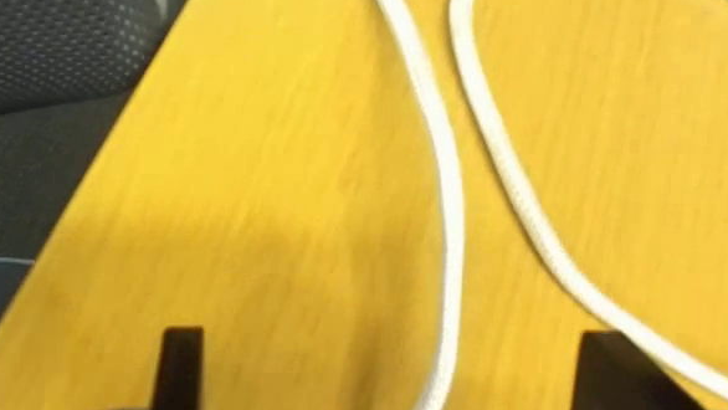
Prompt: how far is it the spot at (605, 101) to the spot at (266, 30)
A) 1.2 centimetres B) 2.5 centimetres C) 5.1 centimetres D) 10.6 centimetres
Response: D

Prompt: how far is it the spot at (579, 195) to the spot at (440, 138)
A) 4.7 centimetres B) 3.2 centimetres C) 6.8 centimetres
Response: A

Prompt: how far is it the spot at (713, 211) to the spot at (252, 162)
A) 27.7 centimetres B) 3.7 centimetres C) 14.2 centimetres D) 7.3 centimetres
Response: C

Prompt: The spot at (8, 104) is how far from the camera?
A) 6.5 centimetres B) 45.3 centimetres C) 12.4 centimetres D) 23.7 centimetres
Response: D

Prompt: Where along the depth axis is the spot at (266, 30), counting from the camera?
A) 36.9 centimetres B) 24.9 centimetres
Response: B

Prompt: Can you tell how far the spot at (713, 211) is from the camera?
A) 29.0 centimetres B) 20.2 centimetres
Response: A

